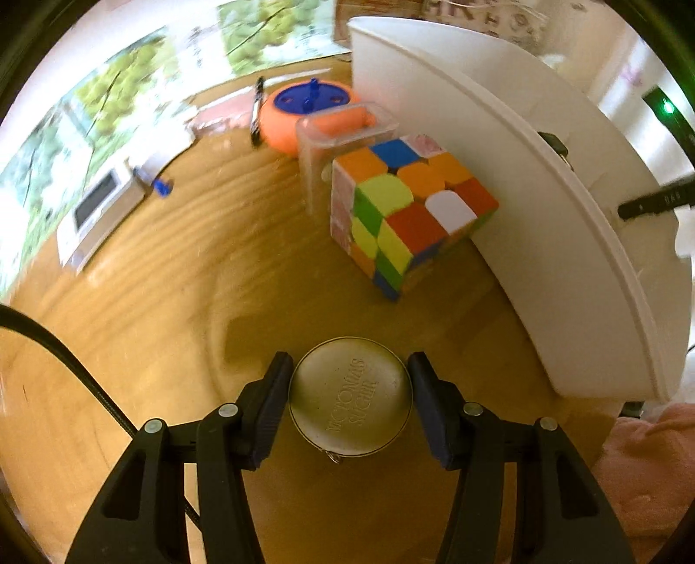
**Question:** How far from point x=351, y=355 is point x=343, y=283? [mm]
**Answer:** 46 mm

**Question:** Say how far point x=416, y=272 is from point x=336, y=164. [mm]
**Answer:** 57 mm

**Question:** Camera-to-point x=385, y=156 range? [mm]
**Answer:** 103 mm

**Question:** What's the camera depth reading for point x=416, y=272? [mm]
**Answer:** 112 mm

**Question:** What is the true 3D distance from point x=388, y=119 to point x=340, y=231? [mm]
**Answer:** 63 mm

